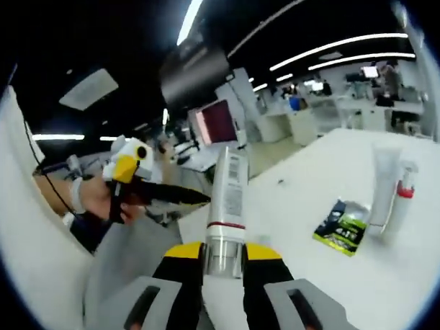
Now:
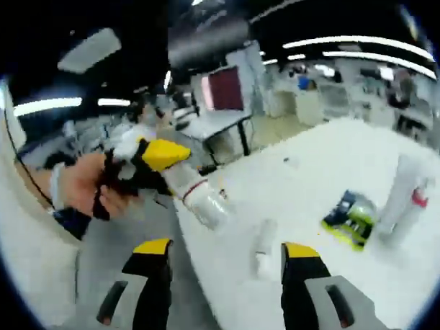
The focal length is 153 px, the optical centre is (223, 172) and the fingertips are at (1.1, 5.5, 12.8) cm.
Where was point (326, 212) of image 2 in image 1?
[317, 224]
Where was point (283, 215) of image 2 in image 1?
[277, 231]
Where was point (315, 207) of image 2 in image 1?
[307, 220]
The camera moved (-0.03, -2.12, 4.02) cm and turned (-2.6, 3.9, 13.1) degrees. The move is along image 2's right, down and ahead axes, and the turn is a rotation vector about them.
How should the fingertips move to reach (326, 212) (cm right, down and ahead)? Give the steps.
Match in image 1: (317, 224)
Lens distortion: too large to triangulate
Depth by eye ≈ 26.1 cm
Right of the camera ≈ 21.7 cm
Down from the camera ≈ 8.2 cm
Offset = (right, down, depth) − fingertips = (21.7, 8.2, 26.1) − (1.1, 5.5, 12.8) = (20.6, 2.7, 13.3) cm
Between the fingers? no
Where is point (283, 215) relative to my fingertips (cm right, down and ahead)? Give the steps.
Match in image 1: (277, 231)
Lens distortion: small
Without the rotation = (277, 231) rotated by (2.6, -3.9, -13.1) degrees = (276, 210)
Shift in x = 276 − 283 = -7 px, too small to triangulate
Depth by eye ≈ 33.3 cm
Right of the camera ≈ 14.1 cm
Down from the camera ≈ 10.0 cm
Offset = (right, down, depth) − fingertips = (14.1, 10.0, 33.3) − (1.1, 5.5, 12.8) = (13.0, 4.5, 20.5) cm
Between the fingers? no
